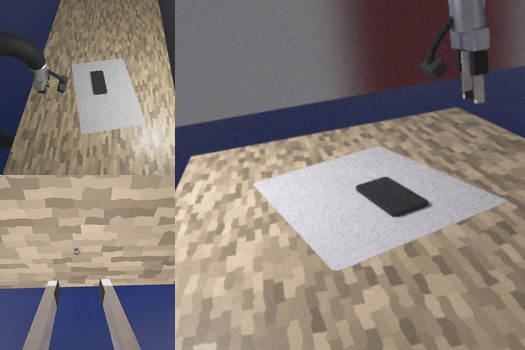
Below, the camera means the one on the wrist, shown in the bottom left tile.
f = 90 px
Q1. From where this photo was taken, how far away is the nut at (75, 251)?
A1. From the viewpoint of this photo, the nut at (75, 251) is 18.7 cm away.

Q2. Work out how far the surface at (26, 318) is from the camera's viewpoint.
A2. Relative to the camera, the surface at (26, 318) sits at a depth of 169.5 cm.

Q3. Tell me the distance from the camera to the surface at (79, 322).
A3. The surface at (79, 322) has a depth from the camera of 191.0 cm.

